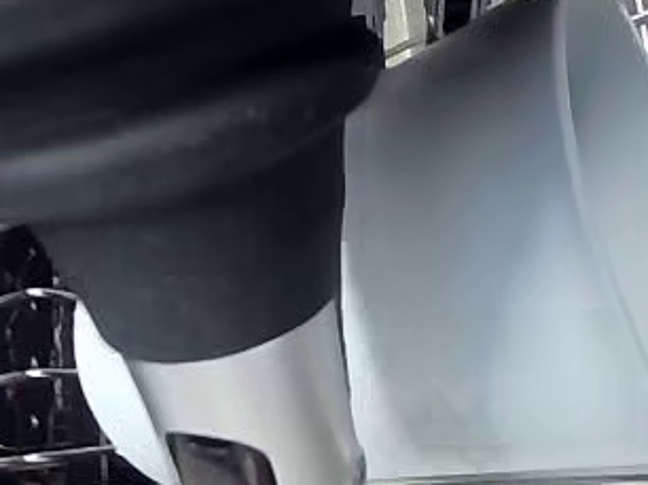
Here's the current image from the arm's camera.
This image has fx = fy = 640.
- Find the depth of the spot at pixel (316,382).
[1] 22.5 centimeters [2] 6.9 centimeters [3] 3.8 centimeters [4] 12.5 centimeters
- [2] 6.9 centimeters
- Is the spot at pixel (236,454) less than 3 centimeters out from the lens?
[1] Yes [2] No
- [2] No
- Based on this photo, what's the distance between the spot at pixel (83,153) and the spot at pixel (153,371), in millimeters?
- 24 millimeters
